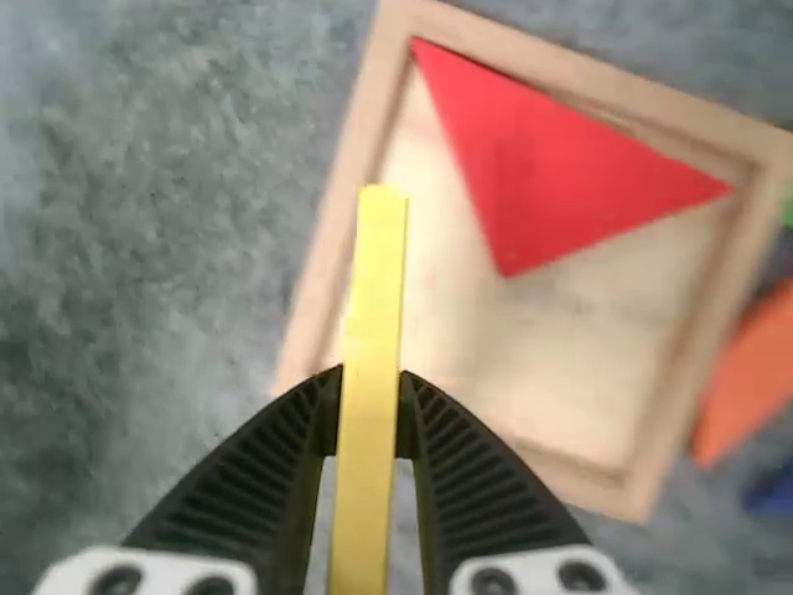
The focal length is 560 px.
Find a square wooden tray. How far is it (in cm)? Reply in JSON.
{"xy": [331, 236], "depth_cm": 16.0}
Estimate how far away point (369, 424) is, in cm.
10.9
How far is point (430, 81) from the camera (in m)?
0.153
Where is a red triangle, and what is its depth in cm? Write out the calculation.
Location: (545, 172)
Edges: (497, 265), (574, 109)
Size in pixels = sqrt((574 - 497)^2 + (265 - 109)^2) = 174 px
Real size: about 4.7 cm
Depth = focal length * real size / size in pixels = 560 * 4.7 / 174 = 15.1 cm
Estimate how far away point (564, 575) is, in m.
0.073
